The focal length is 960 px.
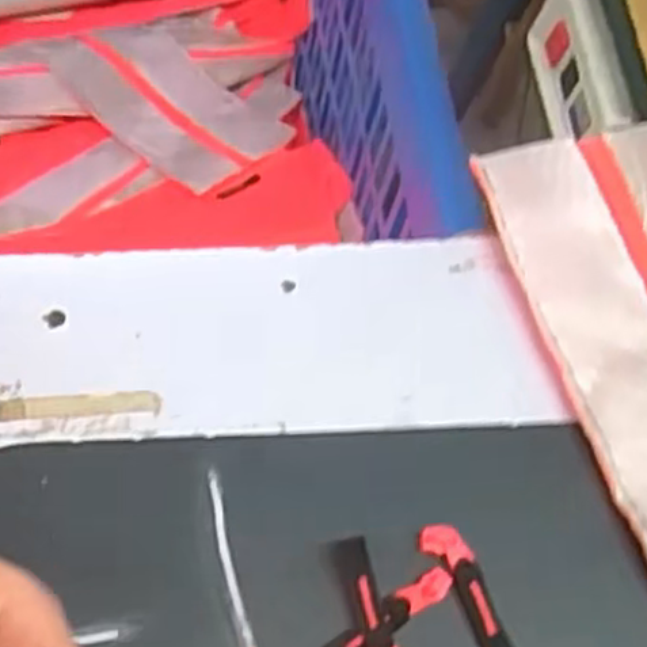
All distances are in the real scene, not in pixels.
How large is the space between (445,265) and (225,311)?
0.105 m

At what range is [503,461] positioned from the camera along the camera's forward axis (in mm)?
415

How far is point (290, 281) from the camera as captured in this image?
0.439m

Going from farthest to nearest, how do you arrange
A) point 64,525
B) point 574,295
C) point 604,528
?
1. point 574,295
2. point 604,528
3. point 64,525

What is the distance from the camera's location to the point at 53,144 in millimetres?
1019

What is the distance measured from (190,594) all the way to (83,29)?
86.9cm

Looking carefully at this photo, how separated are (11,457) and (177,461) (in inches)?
2.66

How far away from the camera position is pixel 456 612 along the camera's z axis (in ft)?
1.232

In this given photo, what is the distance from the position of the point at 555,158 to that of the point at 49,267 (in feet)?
0.791

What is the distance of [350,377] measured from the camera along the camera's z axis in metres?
0.420

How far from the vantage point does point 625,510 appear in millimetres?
408

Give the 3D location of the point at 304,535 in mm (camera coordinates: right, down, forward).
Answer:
(-8, 86, 382)

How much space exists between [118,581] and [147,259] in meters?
0.147

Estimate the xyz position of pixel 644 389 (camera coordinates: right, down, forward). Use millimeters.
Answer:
(139, 31, 435)

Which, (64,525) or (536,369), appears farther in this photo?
(536,369)

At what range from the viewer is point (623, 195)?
482 millimetres

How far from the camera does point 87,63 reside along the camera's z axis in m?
1.059

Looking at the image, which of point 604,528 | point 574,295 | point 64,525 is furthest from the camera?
point 574,295

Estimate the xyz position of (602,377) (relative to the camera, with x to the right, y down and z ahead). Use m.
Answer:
(0.120, 0.025, 0.433)

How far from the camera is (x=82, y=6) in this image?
112.6cm

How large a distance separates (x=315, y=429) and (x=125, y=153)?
666mm

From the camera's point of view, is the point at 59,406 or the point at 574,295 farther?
the point at 574,295
